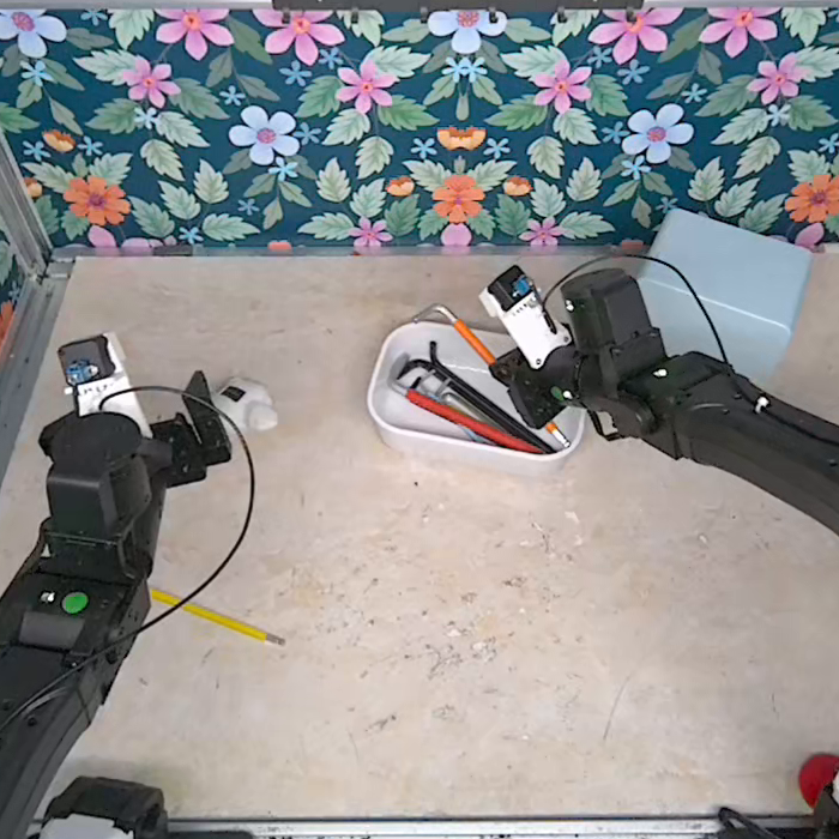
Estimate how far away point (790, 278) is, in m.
0.99
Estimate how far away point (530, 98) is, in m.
1.08
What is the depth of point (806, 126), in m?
1.11
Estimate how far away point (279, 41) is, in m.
1.02
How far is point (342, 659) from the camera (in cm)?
87.9
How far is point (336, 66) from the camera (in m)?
1.04
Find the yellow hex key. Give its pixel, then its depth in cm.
(260, 634), 89.5 cm
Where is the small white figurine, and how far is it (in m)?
(246, 399), 1.028 m
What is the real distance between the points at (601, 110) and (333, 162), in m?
0.35
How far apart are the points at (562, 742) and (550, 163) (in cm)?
69.2
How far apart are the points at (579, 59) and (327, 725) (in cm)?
77.7
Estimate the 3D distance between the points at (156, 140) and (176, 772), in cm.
72.8
